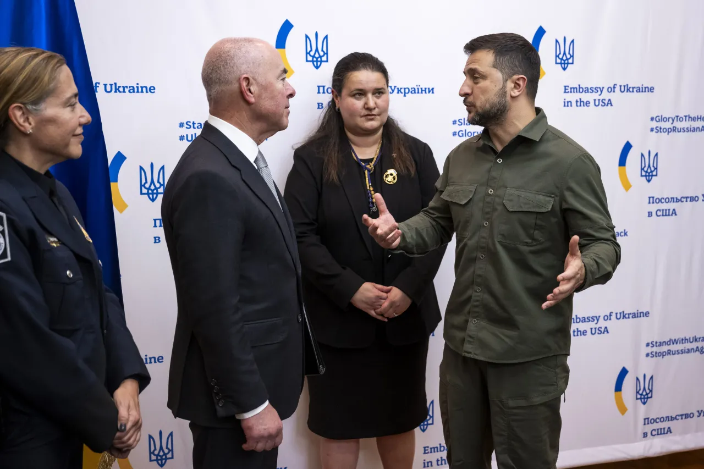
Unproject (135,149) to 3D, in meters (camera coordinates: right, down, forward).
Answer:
(-0.91, -0.36, 2.59)

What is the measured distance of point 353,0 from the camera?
108 inches

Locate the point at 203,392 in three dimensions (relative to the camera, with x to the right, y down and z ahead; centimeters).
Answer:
(-38, 40, 157)

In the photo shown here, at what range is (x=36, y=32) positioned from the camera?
183 centimetres

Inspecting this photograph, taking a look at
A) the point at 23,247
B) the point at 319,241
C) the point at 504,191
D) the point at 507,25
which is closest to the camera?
the point at 23,247

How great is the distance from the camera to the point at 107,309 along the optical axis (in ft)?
5.30

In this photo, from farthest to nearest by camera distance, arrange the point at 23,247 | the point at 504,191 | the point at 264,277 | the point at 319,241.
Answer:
the point at 319,241 → the point at 504,191 → the point at 264,277 → the point at 23,247

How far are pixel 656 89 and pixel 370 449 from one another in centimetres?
233

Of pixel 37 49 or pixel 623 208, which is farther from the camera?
pixel 623 208

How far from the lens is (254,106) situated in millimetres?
1666

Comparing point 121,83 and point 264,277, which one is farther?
point 121,83

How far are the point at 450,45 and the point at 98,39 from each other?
1543mm

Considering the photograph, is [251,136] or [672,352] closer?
[251,136]

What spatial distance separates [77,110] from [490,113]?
1.19m

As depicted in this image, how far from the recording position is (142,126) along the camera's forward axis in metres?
2.58

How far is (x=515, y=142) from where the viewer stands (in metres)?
1.93

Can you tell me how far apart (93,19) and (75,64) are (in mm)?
710

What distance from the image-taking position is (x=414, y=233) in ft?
6.83

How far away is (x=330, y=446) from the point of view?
2.54 meters

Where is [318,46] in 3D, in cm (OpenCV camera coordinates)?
(-15, -83, 273)

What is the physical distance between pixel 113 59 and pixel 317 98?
86 cm

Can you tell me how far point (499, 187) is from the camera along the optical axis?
1.91 meters

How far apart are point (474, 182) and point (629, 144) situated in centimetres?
161
